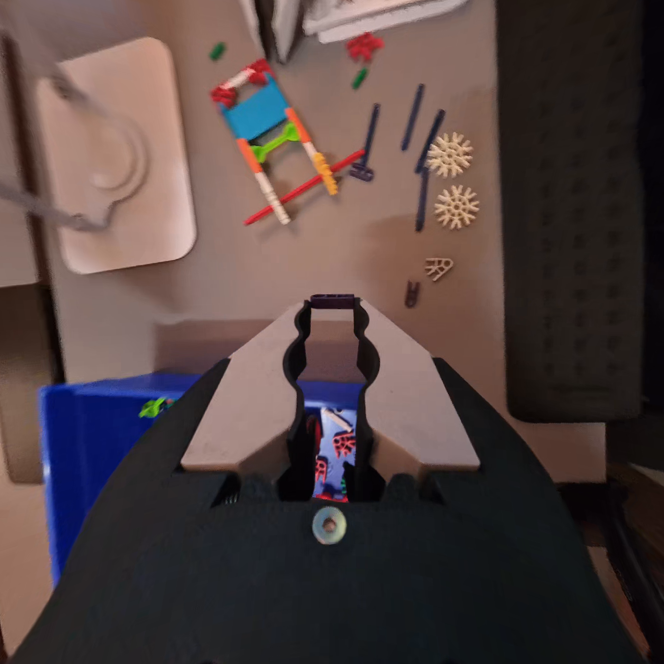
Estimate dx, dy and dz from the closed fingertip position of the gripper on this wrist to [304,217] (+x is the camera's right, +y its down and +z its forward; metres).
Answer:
(-0.028, -0.101, 0.131)

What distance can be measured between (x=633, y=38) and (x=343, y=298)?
312 millimetres

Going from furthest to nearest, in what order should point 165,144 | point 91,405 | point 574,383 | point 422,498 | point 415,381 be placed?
point 165,144 → point 91,405 → point 574,383 → point 415,381 → point 422,498

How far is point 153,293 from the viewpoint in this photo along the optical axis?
31.5cm

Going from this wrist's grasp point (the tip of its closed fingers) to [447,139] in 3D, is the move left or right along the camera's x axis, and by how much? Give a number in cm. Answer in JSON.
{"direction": "right", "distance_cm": 10.4}

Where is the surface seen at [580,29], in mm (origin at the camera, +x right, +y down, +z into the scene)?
(193, -235, 217)

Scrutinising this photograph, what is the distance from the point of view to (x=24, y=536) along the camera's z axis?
37.5 centimetres

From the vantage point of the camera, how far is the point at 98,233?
1.033 feet

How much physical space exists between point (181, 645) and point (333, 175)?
1.014ft

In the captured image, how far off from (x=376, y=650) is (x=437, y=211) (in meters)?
0.28

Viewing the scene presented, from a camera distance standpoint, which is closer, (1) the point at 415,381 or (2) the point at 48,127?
(1) the point at 415,381

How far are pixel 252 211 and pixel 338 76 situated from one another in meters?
0.15

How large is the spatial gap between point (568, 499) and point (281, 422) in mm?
331

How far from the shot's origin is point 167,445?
0.218ft

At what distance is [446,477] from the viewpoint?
60 millimetres

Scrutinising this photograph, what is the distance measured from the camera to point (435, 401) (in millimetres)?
78

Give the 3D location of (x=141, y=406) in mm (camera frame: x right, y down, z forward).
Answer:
(-211, 82, 310)

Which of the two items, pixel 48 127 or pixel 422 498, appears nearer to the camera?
pixel 422 498

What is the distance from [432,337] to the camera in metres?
0.27

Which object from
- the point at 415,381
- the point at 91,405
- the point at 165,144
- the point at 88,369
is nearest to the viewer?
the point at 415,381

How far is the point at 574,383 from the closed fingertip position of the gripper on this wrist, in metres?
0.23

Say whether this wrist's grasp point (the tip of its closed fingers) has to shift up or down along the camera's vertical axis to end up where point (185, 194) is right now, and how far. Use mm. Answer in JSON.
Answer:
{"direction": "up", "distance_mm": 131}

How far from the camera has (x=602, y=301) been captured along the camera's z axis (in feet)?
0.75

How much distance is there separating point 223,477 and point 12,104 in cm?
52.4

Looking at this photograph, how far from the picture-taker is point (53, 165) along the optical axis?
0.32m

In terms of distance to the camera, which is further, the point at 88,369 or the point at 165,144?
the point at 88,369

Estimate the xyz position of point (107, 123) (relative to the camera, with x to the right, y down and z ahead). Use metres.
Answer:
(-0.240, -0.223, 0.298)
